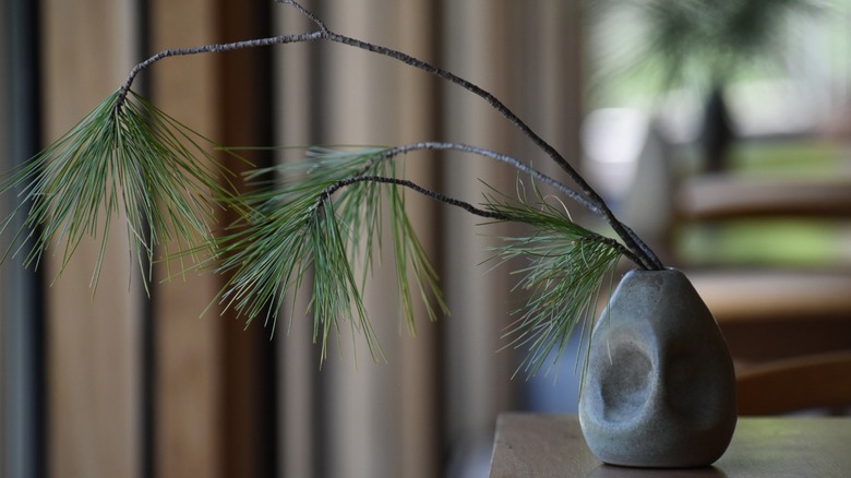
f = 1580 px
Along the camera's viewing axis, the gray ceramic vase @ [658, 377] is 104.4 cm out.
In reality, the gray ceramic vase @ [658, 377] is 10.1 cm wide.
